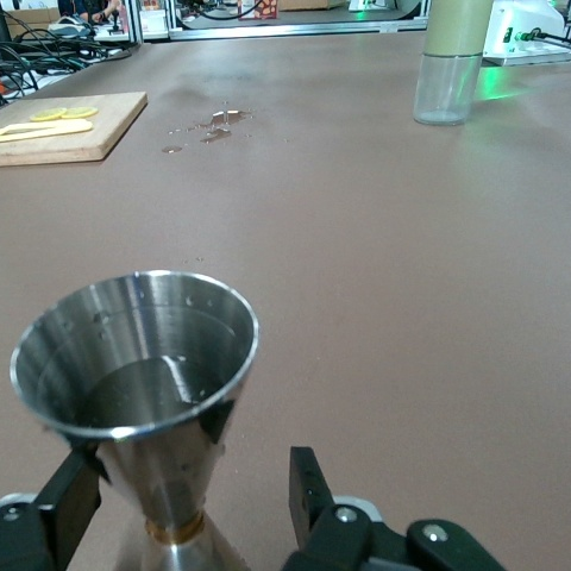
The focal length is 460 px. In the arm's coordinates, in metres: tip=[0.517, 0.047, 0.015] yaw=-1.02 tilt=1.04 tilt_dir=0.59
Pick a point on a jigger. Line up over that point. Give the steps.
Jigger: at (137, 357)
Going straight down, the gripper lands at: (194, 464)
Gap right in the image ≈ -0.005 m
Gap up in the image ≈ -0.014 m (measured parallel to the ground, though from here the point appears above the landing spot)
Image right, in the arm's axes = (cos(yaw), sin(yaw)) = (cos(-1.02), sin(-1.02)) = (0.523, -0.852)
Image up, in the arm's axes = (-sin(yaw), cos(yaw)) = (0.852, 0.523)
Move = gap right × image right + gap up × image up = -0.005 × (0.523, -0.852) + (-0.014) × (0.852, 0.523) = (-0.015, -0.003) m
Goal = tip + move = (0.517, 0.047) + (-0.015, -0.003) = (0.502, 0.044) m
Distance to move = √((-0.015)² + (-0.003)²) = 0.015 m
Lined up already (within 0.02 m)? 0.015 < 0.02, so yes
